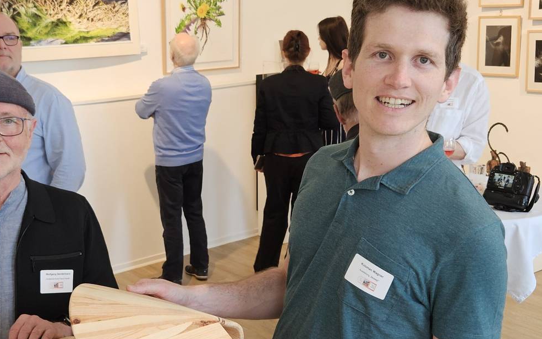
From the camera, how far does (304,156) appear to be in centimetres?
426

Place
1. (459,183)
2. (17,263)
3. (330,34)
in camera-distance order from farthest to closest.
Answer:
(330,34) > (17,263) > (459,183)

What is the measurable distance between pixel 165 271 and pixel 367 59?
3708mm

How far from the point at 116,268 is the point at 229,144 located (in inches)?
55.0

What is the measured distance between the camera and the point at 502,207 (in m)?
2.73

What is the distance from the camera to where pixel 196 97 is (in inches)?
168

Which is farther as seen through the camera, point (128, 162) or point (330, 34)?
point (128, 162)

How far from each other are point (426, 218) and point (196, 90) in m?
3.33

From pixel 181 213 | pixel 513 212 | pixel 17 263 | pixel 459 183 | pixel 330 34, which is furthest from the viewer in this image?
pixel 181 213

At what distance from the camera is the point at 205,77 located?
4531 millimetres

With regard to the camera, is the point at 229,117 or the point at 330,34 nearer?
the point at 330,34

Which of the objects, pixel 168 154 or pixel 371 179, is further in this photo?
pixel 168 154

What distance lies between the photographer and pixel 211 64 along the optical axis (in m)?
5.07

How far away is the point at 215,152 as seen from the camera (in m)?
5.18

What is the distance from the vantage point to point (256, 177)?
18.1ft

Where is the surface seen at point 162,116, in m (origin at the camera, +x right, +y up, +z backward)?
(-0.77, 0.37, -4.25)

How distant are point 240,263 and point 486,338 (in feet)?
13.1

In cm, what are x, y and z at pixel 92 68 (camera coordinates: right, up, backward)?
(-131, 74, -440)

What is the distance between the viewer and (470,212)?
41.9 inches

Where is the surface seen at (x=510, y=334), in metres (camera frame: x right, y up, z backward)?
(1.40, -0.97, -3.88)

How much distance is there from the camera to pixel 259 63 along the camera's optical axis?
5.42 m

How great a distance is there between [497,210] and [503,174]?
0.16m

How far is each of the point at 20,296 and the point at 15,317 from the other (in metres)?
0.06
